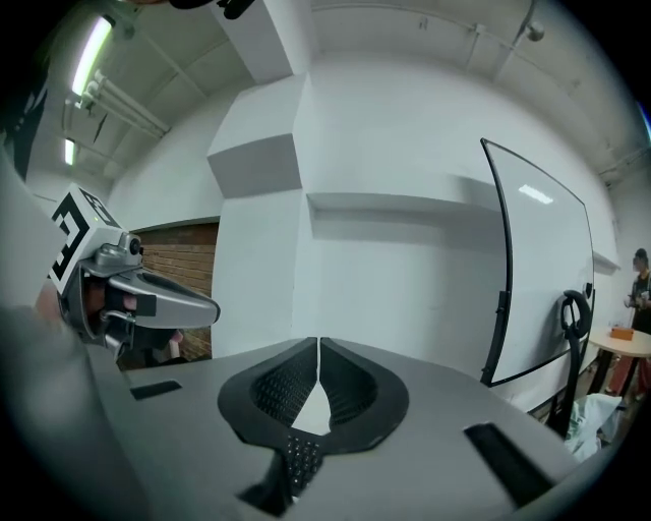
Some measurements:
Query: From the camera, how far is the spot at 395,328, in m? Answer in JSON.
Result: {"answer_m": 0.618}
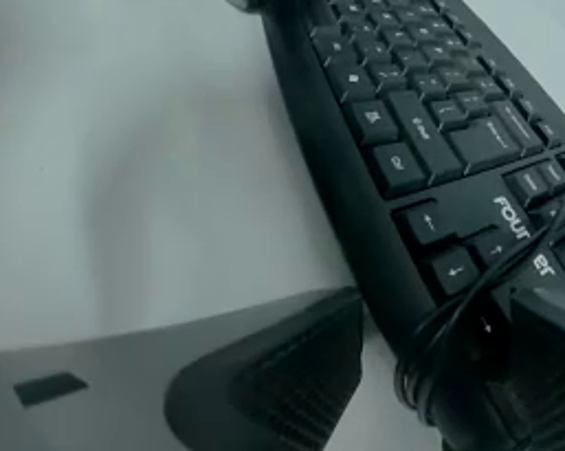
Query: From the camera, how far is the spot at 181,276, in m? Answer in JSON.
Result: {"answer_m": 0.126}
